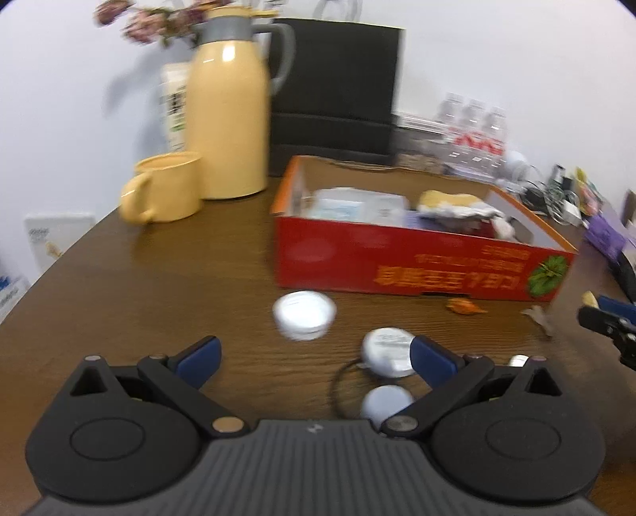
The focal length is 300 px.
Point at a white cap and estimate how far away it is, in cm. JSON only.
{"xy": [304, 314], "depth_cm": 21.6}
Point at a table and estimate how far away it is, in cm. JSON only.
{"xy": [167, 278], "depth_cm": 26.5}
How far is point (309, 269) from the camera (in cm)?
25.2
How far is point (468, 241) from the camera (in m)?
0.231
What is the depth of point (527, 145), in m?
0.616
